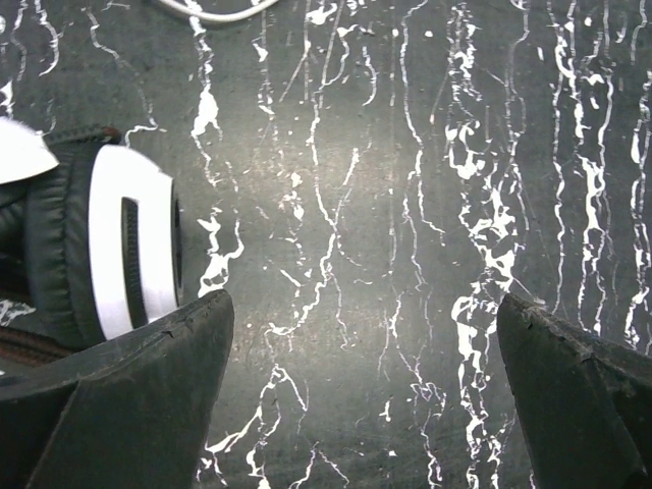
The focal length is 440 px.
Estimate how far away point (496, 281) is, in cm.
36.0
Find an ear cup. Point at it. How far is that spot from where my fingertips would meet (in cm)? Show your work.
Where the fingertips would meet: pixel (364, 301), depth ~ 14.9 cm
Ear cup: pixel (56, 203), depth ~ 16.9 cm
Forward = object depth - fingertip depth = 16.9 - 14.9 = 2.0 cm
Right of the fingertips ~ -12.0 cm
Down from the fingertips ~ -3.5 cm
Straight-line distance = sqrt(forward**2 + right**2 + down**2) = sqrt(2.0**2 + (-12.0)**2 + (-3.5)**2) = 12.7 cm
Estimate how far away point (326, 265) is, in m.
0.309
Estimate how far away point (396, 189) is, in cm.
32.3
